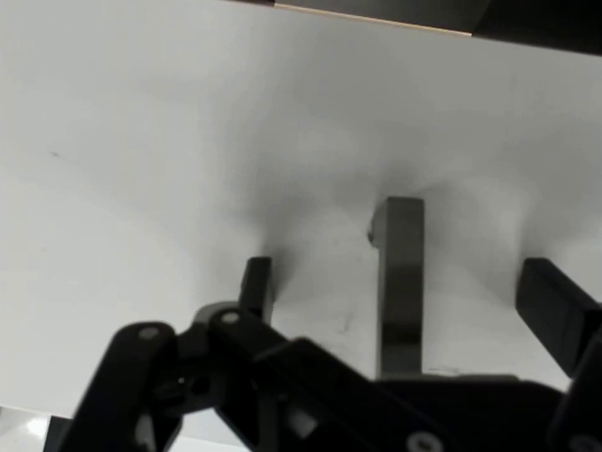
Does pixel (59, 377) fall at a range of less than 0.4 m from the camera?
Yes.
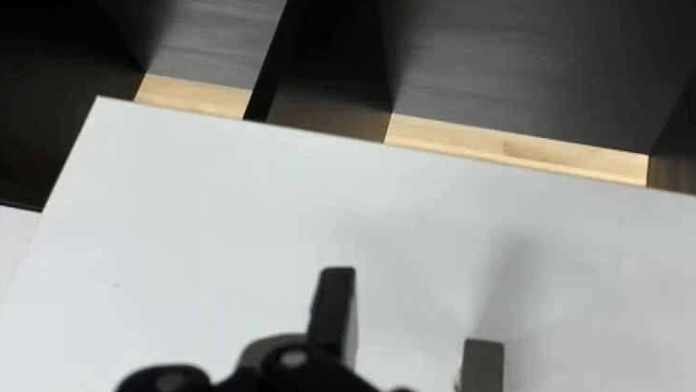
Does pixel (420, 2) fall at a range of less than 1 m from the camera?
Yes.
